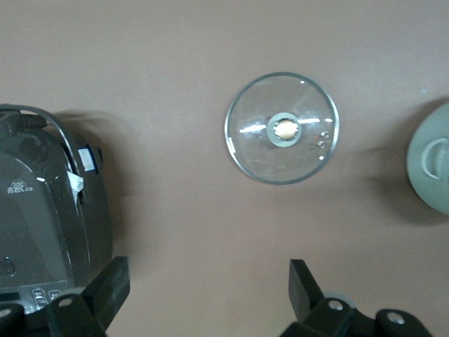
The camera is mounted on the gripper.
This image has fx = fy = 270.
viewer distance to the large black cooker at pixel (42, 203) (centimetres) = 43.6
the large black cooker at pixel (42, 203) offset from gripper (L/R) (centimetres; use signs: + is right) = -28.8
